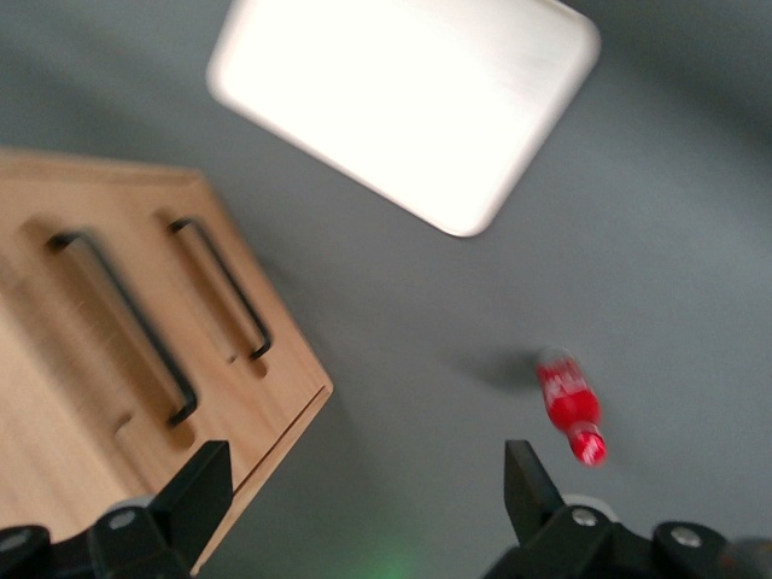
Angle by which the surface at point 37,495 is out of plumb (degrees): 87
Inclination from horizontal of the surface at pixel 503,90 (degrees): 0
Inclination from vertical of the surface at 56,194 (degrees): 3
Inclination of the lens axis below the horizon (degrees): 73
